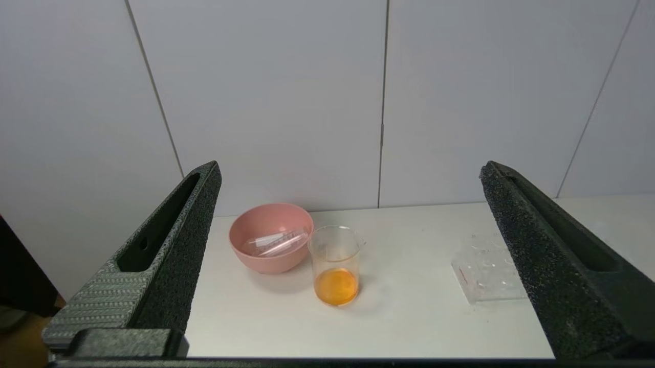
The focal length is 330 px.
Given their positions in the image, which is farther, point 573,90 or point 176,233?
point 573,90

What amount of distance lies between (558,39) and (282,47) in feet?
1.53

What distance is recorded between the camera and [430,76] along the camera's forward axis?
58.3 cm

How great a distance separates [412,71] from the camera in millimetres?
576

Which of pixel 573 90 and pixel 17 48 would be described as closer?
pixel 17 48

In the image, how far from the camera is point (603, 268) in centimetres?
7.5

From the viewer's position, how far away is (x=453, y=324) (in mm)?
491

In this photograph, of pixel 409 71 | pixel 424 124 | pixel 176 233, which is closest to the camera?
pixel 176 233

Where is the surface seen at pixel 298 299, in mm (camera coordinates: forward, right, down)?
(547, -43, 196)

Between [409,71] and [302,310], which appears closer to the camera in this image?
[302,310]

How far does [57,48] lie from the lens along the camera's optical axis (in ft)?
1.73

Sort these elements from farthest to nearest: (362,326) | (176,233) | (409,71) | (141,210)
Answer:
1. (141,210)
2. (409,71)
3. (362,326)
4. (176,233)

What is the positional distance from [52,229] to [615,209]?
121.5 centimetres

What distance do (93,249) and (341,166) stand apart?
2.035 feet

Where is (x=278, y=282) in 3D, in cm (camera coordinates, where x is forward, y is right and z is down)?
(58.2, -8.1, 17.8)

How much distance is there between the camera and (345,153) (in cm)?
66.2

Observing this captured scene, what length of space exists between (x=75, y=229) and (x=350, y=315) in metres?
0.65

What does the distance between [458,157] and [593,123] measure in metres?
0.26

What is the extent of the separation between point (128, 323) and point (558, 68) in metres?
0.72

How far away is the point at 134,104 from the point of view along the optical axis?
0.58 m

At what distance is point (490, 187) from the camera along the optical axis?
0.12m

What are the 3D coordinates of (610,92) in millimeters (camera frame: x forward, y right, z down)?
(606, 531, -166)

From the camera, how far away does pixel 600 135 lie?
0.66 m
